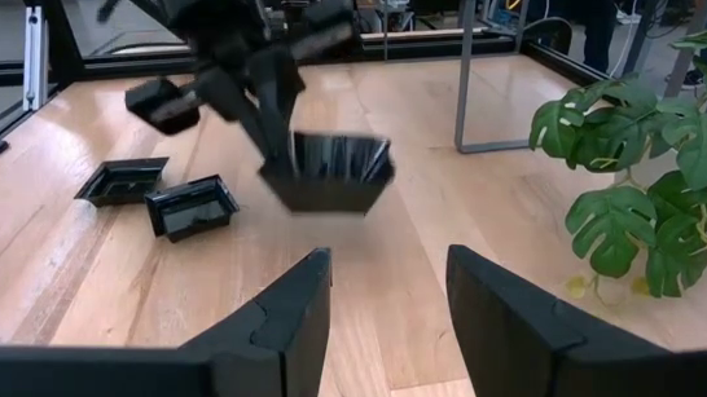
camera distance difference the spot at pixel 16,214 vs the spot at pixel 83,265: 2.0 in
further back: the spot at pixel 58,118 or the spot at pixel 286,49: The spot at pixel 58,118
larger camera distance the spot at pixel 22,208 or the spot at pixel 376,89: The spot at pixel 376,89
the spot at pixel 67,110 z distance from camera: 20.9 in
